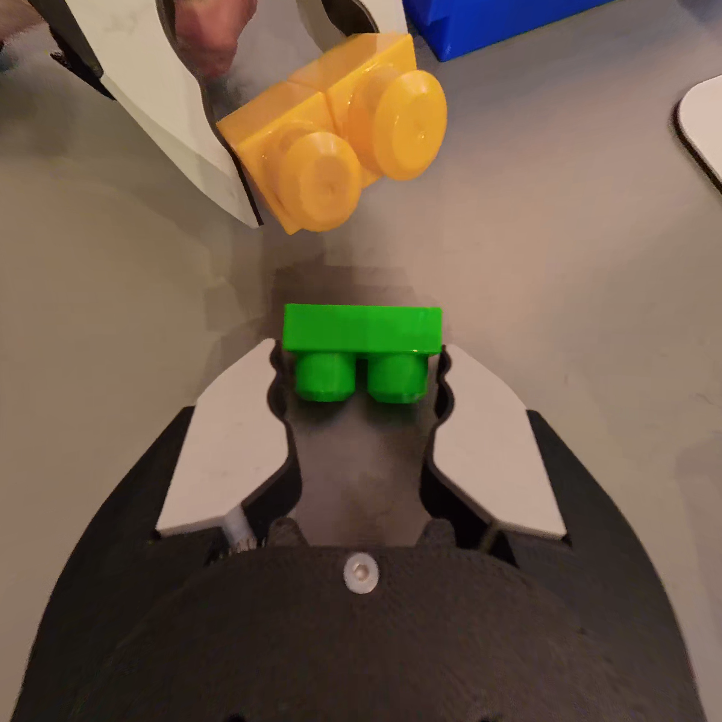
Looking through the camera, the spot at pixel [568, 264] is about 160 millimeters away.
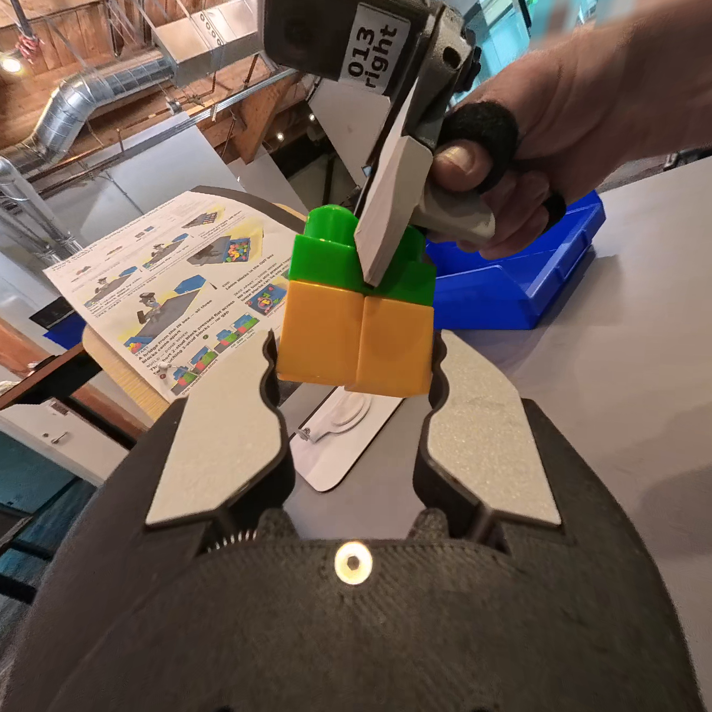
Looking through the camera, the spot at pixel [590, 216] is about 377 millimeters away.
